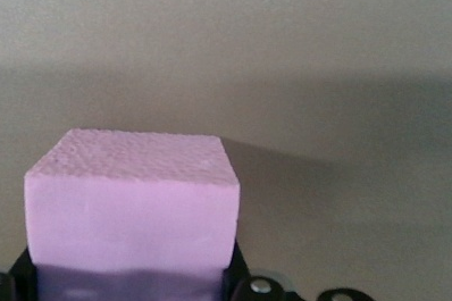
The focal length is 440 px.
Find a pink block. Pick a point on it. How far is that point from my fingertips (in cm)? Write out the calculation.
Where the fingertips would meet: pixel (137, 258), depth: about 16.4 cm
Pink block: pixel (119, 201), depth: about 11.6 cm
Ahead = object depth - fingertip depth = 11.6 - 16.4 = -4.8 cm
Right of the fingertips: about -0.2 cm
Down from the fingertips: about -3.3 cm
Straight-line distance = sqrt(ahead^2 + right^2 + down^2) = sqrt((-4.8)^2 + (-0.2)^2 + (-3.3)^2) = 5.8 cm
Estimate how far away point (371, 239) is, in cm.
17.8
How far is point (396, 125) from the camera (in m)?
0.171
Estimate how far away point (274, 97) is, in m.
0.172
